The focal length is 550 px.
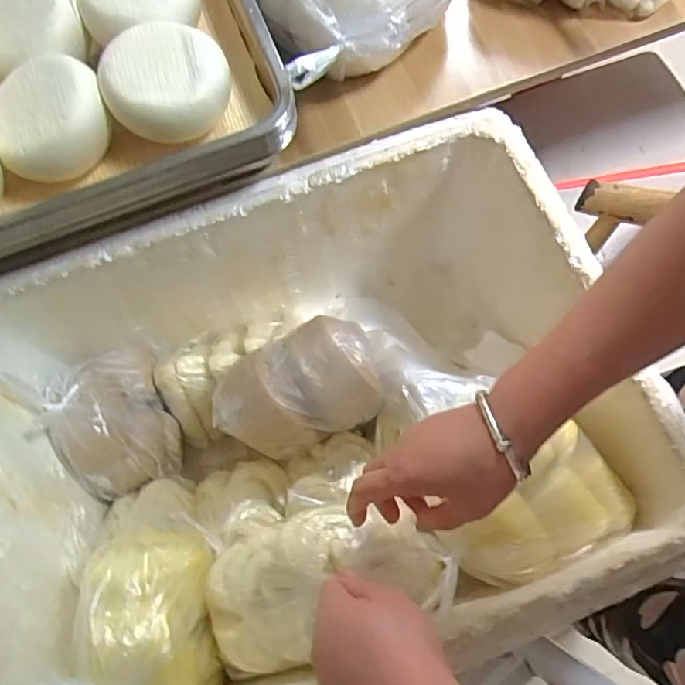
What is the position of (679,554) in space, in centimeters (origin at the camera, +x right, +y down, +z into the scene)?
(25.2, 15.9, 41.0)

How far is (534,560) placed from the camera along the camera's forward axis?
1.457 ft

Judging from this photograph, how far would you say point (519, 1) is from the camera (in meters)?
0.551

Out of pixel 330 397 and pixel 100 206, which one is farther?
pixel 330 397

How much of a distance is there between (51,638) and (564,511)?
437 mm

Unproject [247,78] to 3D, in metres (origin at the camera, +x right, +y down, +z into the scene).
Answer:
(-0.087, -0.241, 0.500)

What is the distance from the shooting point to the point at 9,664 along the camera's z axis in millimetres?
405

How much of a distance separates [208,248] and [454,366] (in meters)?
0.322

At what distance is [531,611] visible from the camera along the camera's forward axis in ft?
1.316

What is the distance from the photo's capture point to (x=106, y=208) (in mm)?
460

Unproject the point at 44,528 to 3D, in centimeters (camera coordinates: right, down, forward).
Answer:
(-28.9, 18.0, 53.1)

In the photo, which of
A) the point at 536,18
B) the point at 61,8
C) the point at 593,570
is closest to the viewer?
the point at 593,570

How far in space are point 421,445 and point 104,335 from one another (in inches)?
16.79

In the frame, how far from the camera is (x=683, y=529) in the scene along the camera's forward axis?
1.391 ft

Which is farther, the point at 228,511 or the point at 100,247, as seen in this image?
the point at 228,511

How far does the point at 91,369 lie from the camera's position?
0.610 m

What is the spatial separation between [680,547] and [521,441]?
188 mm

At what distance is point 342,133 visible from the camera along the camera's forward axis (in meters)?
0.531

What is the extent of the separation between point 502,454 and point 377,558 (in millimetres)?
145

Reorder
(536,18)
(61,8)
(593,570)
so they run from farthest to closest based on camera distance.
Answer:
(536,18), (61,8), (593,570)

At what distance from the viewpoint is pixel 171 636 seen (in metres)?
0.422

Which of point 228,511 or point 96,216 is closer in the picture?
point 96,216

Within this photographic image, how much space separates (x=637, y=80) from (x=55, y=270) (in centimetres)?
89.7
